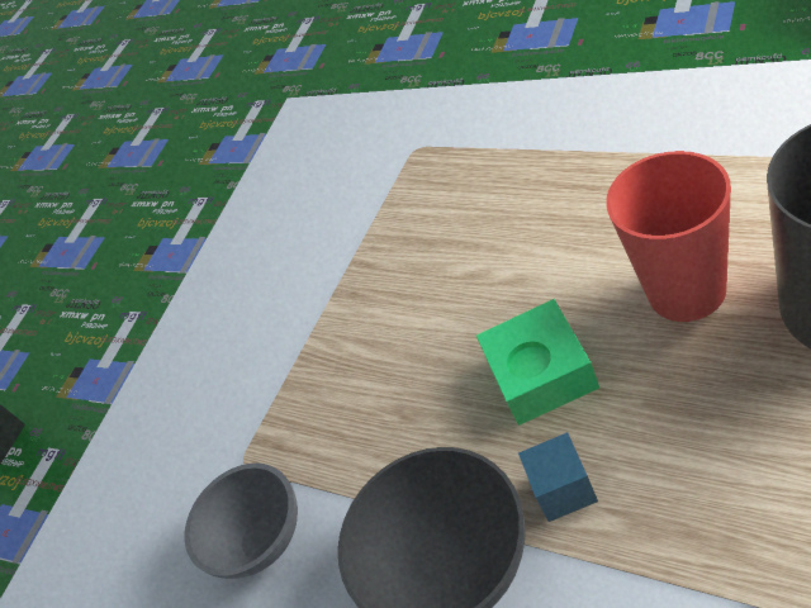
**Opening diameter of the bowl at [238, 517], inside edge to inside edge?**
0.08 metres

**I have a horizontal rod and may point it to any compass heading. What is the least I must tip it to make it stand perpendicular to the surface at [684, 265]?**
7°

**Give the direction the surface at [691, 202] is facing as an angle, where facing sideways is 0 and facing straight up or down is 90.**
7°

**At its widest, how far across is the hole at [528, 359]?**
0.03 metres

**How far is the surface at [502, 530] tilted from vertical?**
48°

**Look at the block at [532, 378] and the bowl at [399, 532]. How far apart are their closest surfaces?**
0.05 metres

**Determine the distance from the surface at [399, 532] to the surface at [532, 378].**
0.15 metres

